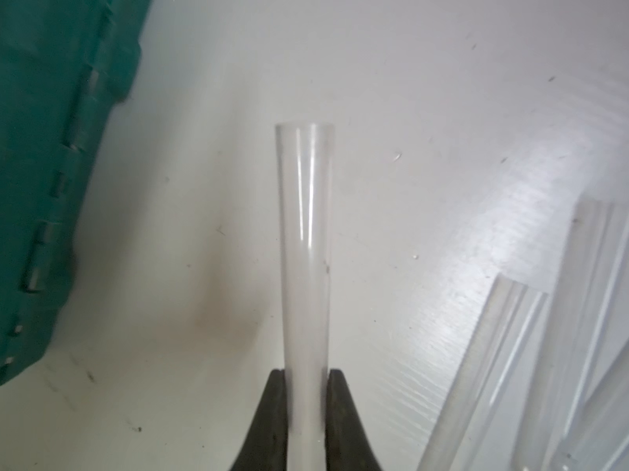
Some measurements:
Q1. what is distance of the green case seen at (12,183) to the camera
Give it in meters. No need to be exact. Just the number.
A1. 0.11

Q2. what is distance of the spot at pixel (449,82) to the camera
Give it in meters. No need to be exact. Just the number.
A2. 0.14

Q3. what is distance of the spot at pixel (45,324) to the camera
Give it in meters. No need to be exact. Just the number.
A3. 0.15

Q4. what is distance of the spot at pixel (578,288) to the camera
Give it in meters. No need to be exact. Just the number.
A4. 0.14

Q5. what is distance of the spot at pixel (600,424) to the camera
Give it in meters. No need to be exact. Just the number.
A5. 0.15

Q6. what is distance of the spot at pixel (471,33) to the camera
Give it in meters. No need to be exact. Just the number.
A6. 0.13

